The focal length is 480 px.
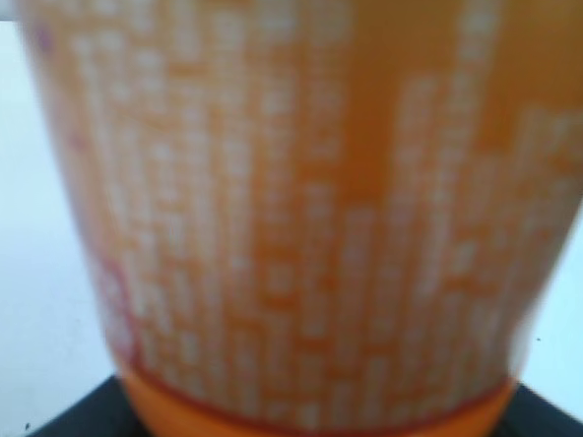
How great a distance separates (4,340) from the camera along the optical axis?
18.3cm

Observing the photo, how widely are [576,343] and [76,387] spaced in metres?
0.201

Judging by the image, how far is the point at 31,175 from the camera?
26.8 cm

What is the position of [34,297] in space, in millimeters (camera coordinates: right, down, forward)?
(-103, 32, 199)

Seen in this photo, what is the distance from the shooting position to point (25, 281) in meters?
0.206

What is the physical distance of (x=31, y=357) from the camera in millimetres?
177

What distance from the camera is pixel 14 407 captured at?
16.2cm

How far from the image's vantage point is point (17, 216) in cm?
24.1

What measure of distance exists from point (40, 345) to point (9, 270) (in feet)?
0.163

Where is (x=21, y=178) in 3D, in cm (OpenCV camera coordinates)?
(-14.7, -2.2, 26.7)

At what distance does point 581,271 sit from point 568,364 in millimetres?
65

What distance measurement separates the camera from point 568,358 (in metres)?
0.206

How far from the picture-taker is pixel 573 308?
0.229 m

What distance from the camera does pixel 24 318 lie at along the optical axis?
7.52 inches

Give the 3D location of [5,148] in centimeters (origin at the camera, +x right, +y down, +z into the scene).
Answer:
(-17.2, -4.3, 29.5)
